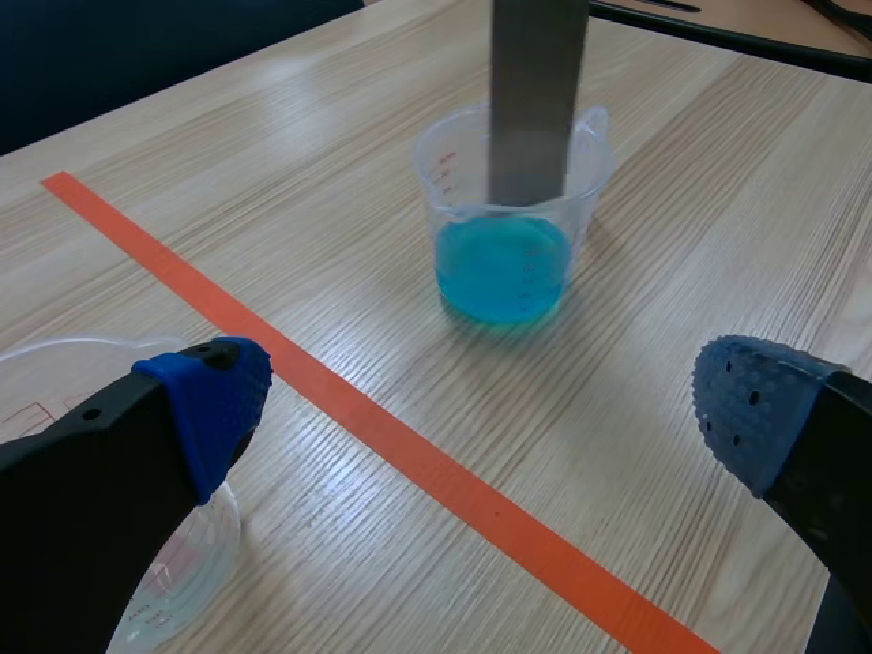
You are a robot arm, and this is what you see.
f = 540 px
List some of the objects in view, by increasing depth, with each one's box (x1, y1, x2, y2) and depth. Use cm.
clear plastic measuring cup: [0, 337, 240, 654]; 18.2 cm
orange tape strip: [42, 173, 717, 654]; 19.9 cm
metal spatula: [488, 0, 589, 207]; 20.1 cm
clear plastic measuring cup: [414, 105, 613, 323]; 25.8 cm

